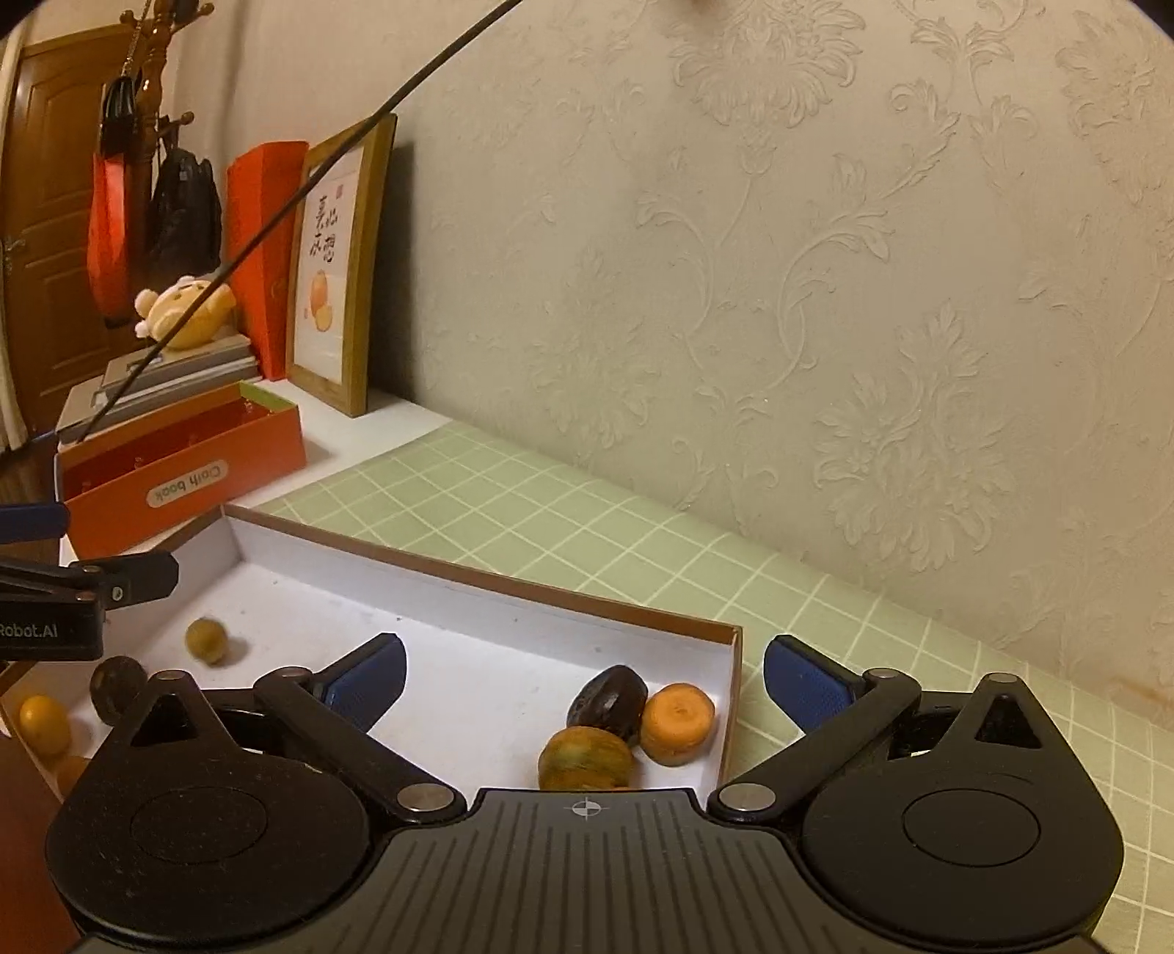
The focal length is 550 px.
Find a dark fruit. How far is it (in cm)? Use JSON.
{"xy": [609, 704], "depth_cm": 20.8}
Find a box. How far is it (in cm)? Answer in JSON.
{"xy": [140, 478], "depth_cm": 32.6}
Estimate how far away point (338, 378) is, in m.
0.582
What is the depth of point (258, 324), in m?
0.699
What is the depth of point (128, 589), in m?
0.149
